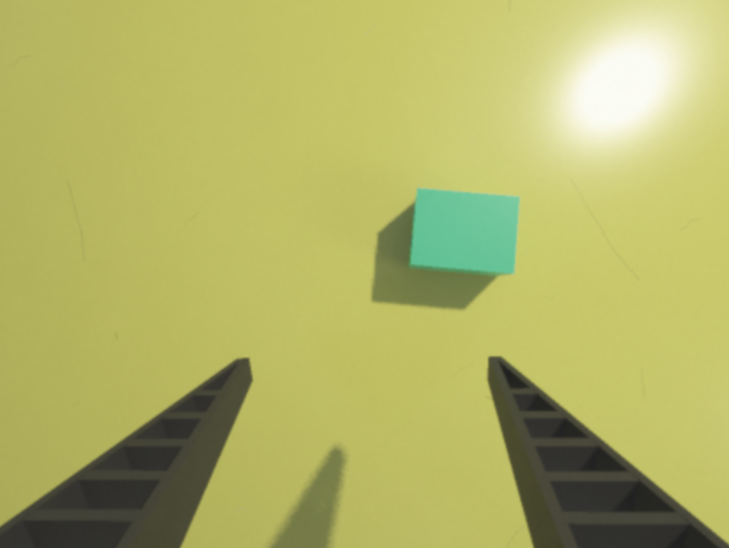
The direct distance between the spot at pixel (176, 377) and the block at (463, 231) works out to 16 centimeters.
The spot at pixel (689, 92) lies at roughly 21 centimeters from the camera.
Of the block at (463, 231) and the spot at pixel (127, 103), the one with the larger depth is the spot at pixel (127, 103).
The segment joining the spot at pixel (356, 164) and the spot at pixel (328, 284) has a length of 6 centimeters.
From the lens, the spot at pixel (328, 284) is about 22 centimeters away.
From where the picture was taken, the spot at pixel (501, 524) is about 21 centimeters away.
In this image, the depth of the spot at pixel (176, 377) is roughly 23 centimeters.
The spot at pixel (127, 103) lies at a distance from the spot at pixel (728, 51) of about 32 centimeters.
